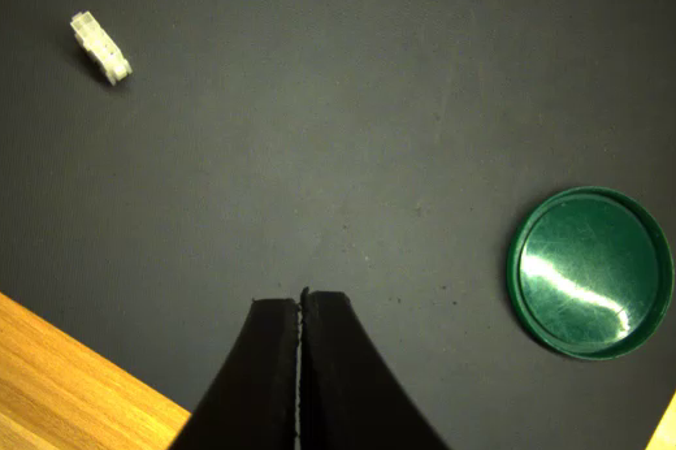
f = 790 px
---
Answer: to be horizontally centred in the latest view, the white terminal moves right.
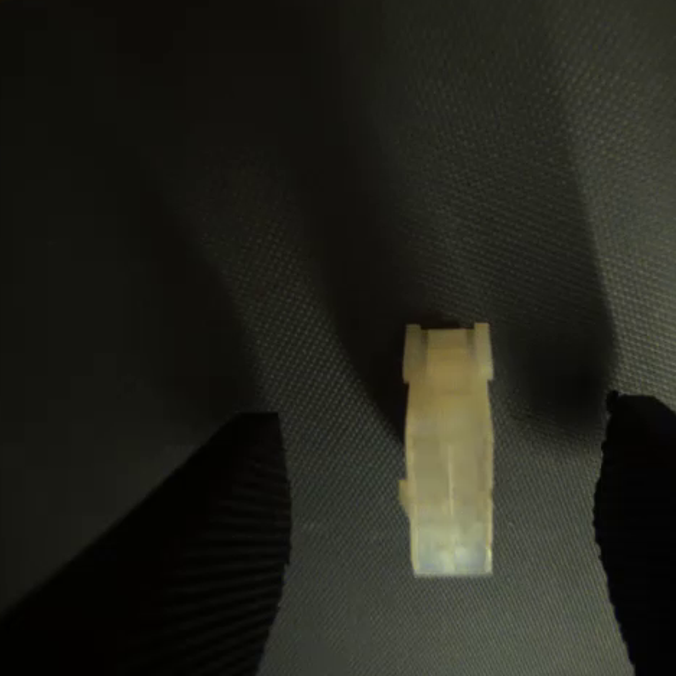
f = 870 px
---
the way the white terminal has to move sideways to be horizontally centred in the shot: left.
